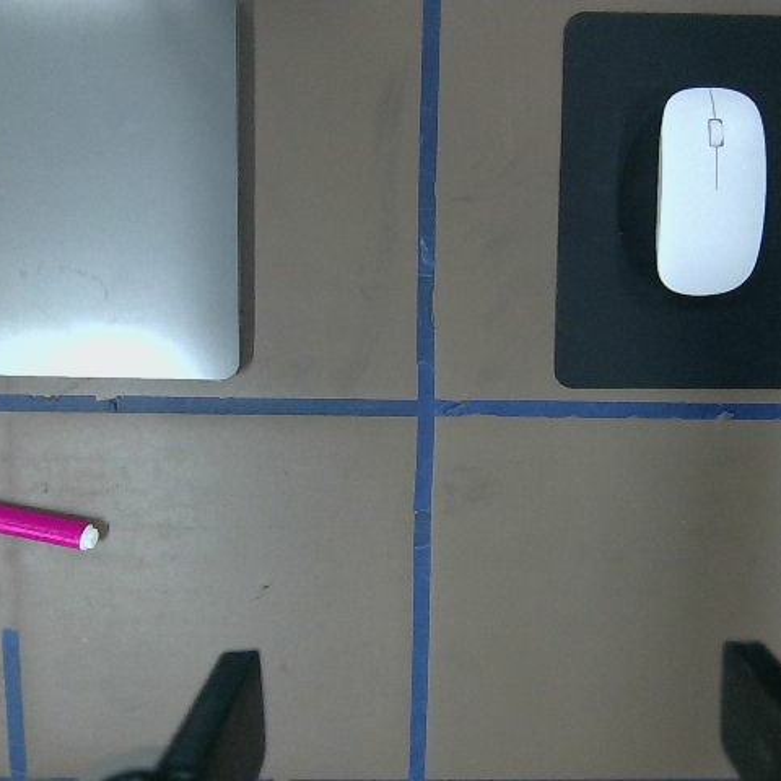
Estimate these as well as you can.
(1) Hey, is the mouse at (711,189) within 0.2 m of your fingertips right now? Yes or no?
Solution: No.
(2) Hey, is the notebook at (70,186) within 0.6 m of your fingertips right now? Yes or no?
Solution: Yes.
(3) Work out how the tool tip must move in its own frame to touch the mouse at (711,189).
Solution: Right 0.136 m, up 0.137 m and forward 0.260 m.
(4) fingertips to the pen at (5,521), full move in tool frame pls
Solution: Left 0.258 m, down 0.048 m and forward 0.271 m.
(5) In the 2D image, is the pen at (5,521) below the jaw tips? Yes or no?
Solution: No.
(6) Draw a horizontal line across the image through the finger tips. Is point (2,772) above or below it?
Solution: Below.
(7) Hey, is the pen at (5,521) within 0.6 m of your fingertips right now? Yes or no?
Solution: Yes.
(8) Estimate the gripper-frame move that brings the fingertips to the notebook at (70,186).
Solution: Left 0.210 m, up 0.141 m and forward 0.270 m.
